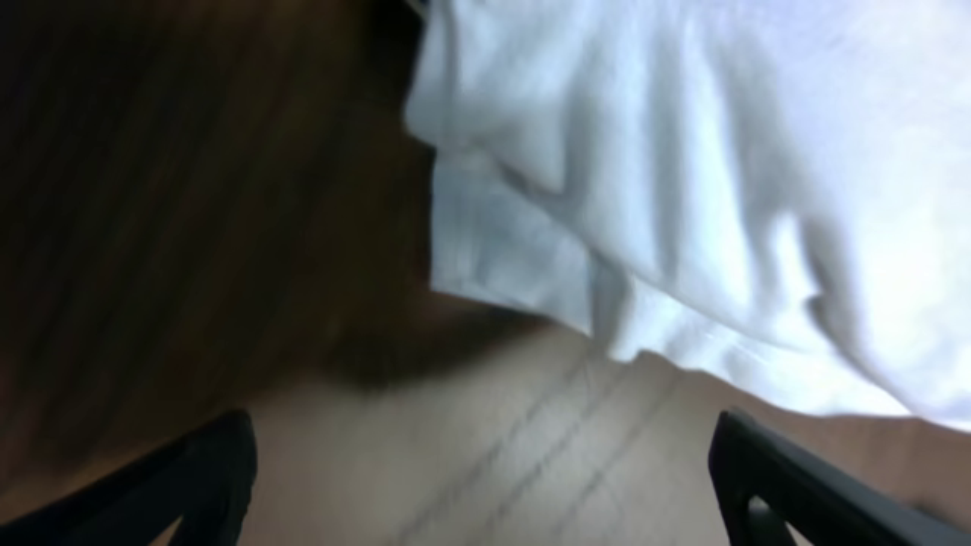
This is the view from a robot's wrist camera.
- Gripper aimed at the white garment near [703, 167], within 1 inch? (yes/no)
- no
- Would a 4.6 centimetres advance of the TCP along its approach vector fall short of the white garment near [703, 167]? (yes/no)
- no
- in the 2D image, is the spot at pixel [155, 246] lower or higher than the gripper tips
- higher
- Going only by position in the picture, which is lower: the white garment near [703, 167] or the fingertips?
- the fingertips
